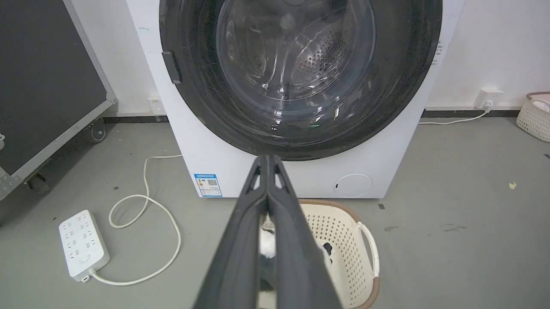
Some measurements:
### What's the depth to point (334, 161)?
Roughly 0.579 meters.

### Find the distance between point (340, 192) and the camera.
Roughly 0.661 meters.

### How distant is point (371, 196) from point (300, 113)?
Estimated: 0.383 meters.

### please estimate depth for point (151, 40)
Maybe 0.403 meters.

